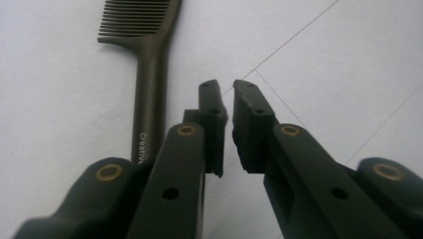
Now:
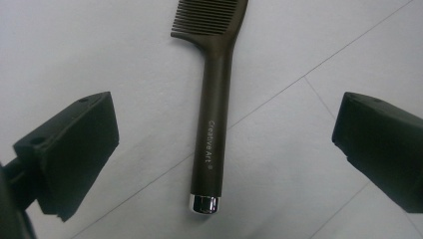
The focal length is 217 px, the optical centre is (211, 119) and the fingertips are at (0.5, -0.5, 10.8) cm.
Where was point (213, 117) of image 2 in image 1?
[145, 129]
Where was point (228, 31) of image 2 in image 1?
[162, 29]
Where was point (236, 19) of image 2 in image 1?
[171, 15]
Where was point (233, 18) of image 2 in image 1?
[167, 14]
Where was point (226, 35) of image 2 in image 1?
[160, 34]
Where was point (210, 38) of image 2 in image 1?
[141, 39]
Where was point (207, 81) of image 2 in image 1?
[139, 88]
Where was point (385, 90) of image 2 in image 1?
[347, 74]
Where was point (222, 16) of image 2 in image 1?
[155, 13]
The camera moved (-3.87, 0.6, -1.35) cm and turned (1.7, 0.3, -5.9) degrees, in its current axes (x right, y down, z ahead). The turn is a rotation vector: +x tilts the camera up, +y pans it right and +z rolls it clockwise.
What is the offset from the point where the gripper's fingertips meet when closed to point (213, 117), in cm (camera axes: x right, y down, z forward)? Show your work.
In image 1: (145, 129)
Lens distortion: small
With the camera's turn undone = (145, 129) rotated by (-1.7, -0.3, 5.9) degrees = (143, 129)
Shift in x = 143 - 213 = -70 px
Pixels from centre = 143 - 211 = -68 px
Depth = (focal length × move right - pixels from centre × move ahead) / shift = (217 × (-3.87) - (-68) × (-1.35)) / (-70) = (-839.79 - 91.8) / (-70) = -931.59 / (-70) = 13.3 cm
Right of the camera = (x - centre x) × depth / focal length = (213 - 211) × 13.3 / 217 = 0.1 cm
Down from the camera = (y - centre y) × depth / focal length = (117 - 119) × 13.3 / 217 = -0.1 cm
Offset = (right, down, depth) - fingertips = (0.1, -0.1, 13.3) - (0.5, -0.5, 10.8) = (-0.4, 0.4, 2.5) cm
Between the fingers? no
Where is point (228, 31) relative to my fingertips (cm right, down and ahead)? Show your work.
In image 1: (162, 29)
Lens distortion: small
With the camera's turn undone = (162, 29) rotated by (-1.7, -0.3, 5.9) degrees = (170, 32)
Shift in x = 170 - 228 = -58 px
Pixels from centre = 170 - 211 = -41 px
Depth = (focal length × move right - pixels from centre × move ahead) / shift = (217 × (-3.87) - (-41) × (-1.35)) / (-58) = (-839.79 - 55.35) / (-58) = -895.14 / (-58) = 15.4 cm
Right of the camera = (x - centre x) × depth / focal length = (228 - 211) × 15.4 / 217 = 1.2 cm
Down from the camera = (y - centre y) × depth / focal length = (31 - 119) × 15.4 / 217 = -6.2 cm
Offset = (right, down, depth) - fingertips = (1.2, -6.2, 15.4) - (0.5, -0.5, 10.8) = (0.7, -5.7, 4.6) cm
Between the fingers? no
